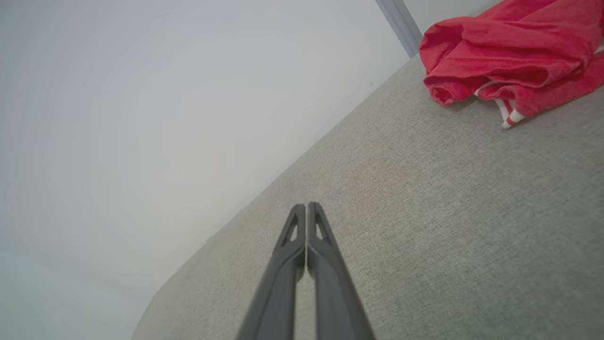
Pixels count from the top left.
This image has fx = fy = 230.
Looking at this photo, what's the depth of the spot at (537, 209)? 0.133m
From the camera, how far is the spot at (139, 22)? 0.427m
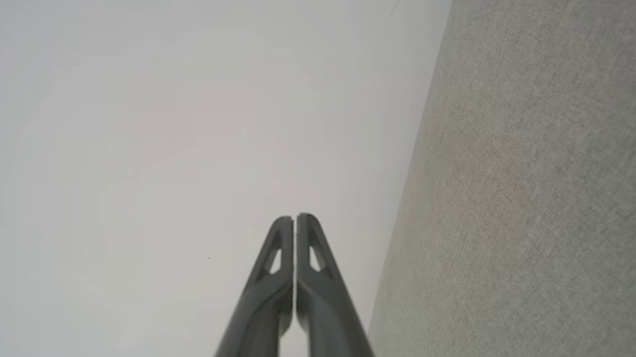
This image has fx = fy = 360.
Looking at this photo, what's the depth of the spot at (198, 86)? 0.490m
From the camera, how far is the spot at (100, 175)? 0.529m
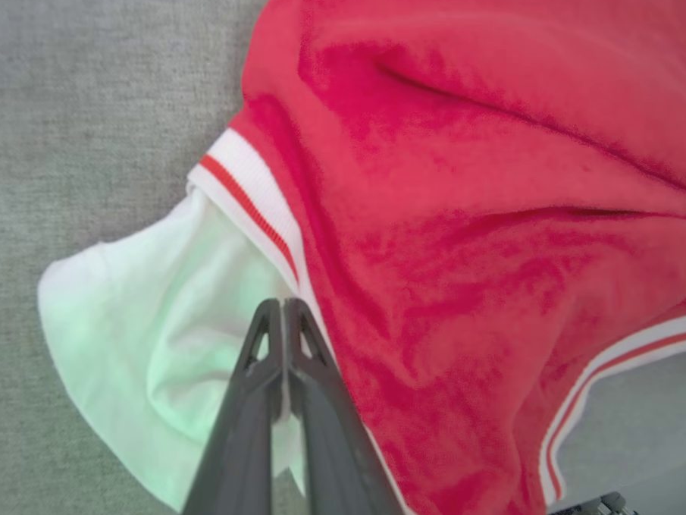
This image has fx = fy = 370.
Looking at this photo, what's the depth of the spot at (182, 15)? 0.105m
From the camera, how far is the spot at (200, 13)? 0.106m
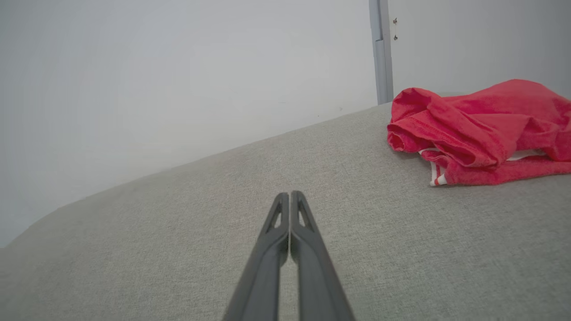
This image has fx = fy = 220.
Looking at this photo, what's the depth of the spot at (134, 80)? 0.538m
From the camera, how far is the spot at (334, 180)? 0.263m
